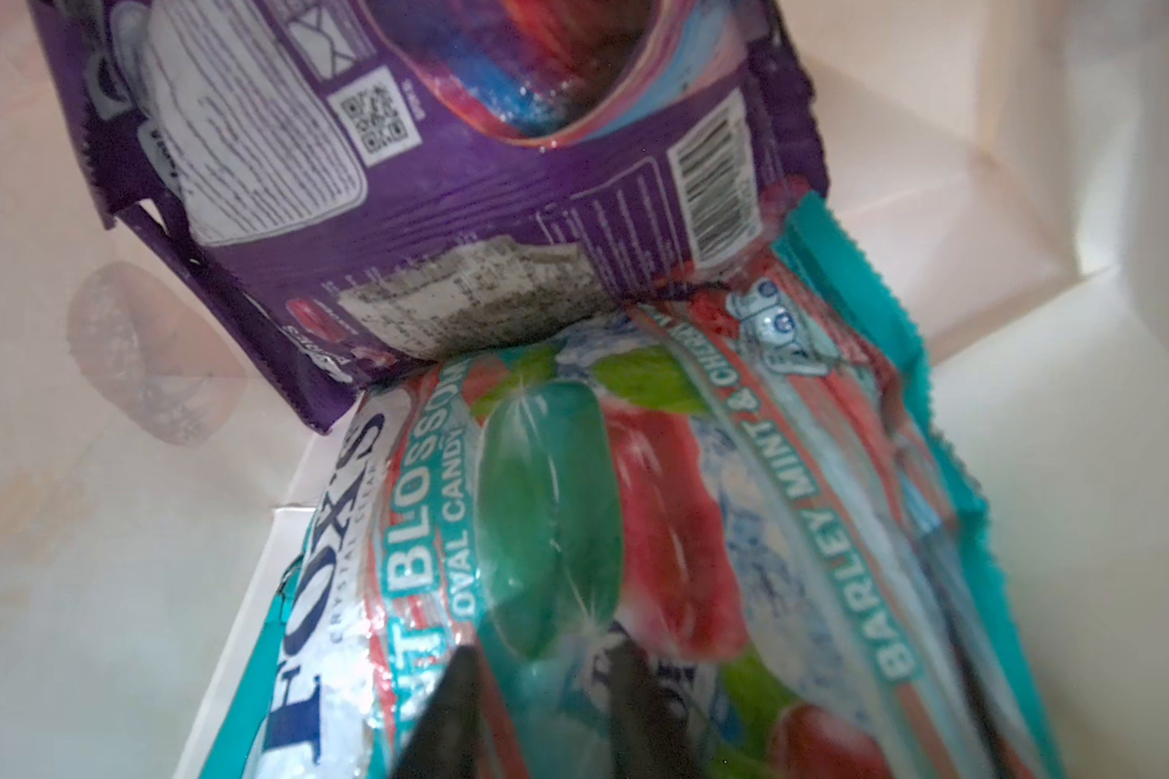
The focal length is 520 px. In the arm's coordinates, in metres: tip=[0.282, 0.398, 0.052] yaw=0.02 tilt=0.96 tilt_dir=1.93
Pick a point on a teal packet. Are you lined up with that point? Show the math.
Teal packet: at (607, 494)
Spot straight below the gripper: (539, 668)
Gap right in the image ~ 0.019 m
Gap up in the image ~ 0.026 m
Image right, in the arm's axes = (cos(yaw), sin(yaw)) = (cos(0.02), sin(0.02)) = (1.000, 0.020)
Image up, in the arm's axes = (-sin(yaw), cos(yaw)) = (-0.020, 1.000)
Move = gap right * image right + gap up * image up = 0.019 * (1.000, 0.020) + 0.026 * (-0.020, 1.000) = (0.018, 0.026) m
New position = tip + move = (0.282, 0.398) + (0.018, 0.026) = (0.300, 0.424) m
Distance to move = sqrt(0.018**2 + 0.026**2) = 0.032 m
Lined up (within 0.02 m)? 0.032 >= 0.02, so no
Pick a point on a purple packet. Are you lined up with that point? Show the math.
Purple packet: at (448, 182)
Spot straight below the gripper: (539, 668)
Gap right in the image ~ 0.000 m
Gap up in the image ~ 0.074 m
Image right, in the arm's axes = (cos(yaw), sin(yaw)) = (cos(0.02), sin(0.02)) = (1.000, 0.020)
Image up, in the arm's axes = (-sin(yaw), cos(yaw)) = (-0.020, 1.000)
Move = gap right * image right + gap up * image up = 0.000 * (1.000, 0.020) + 0.074 * (-0.020, 1.000) = (-0.001, 0.074) m
New position = tip + move = (0.282, 0.398) + (-0.001, 0.074) = (0.281, 0.472) m
Distance to move = sqrt((-0.001)**2 + 0.074**2) = 0.074 m
Lined up (within 0.02 m)? 0.074 >= 0.02, so no
